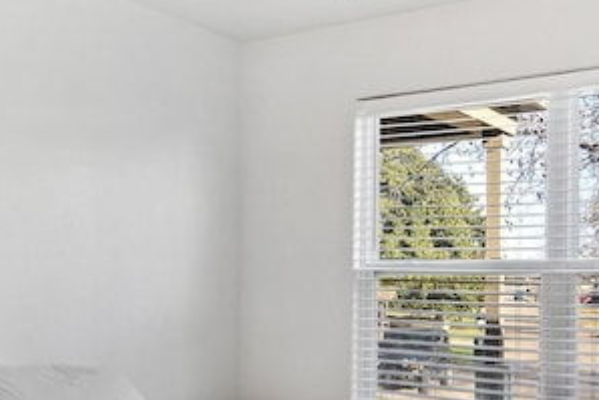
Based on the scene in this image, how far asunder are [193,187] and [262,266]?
0.55 m

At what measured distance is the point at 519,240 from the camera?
3673 mm

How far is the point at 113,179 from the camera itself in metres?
3.66

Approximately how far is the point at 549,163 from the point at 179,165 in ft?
5.39

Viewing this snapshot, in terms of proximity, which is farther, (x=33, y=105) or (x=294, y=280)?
(x=294, y=280)

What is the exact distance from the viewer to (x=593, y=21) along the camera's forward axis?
3569 mm

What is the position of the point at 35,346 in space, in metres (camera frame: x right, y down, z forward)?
(-1.03, 0.57, 3.23)

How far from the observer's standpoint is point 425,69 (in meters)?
3.94

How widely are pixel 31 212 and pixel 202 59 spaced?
1314mm

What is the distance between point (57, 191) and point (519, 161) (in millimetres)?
1930

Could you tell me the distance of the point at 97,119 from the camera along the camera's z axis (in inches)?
142

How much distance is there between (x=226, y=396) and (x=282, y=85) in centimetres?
159

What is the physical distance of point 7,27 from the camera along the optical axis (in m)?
3.24

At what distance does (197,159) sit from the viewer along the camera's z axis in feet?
13.6

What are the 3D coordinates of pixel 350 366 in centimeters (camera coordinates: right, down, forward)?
(24, 79, 402)

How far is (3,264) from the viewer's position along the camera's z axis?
10.3 ft

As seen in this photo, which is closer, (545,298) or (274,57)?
(545,298)

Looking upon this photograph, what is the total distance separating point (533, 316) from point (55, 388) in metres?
1.98

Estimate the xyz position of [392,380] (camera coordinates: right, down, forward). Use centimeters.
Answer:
(43, 84, 393)

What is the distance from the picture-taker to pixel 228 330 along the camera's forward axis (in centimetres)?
426

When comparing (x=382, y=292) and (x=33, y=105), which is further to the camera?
(x=382, y=292)
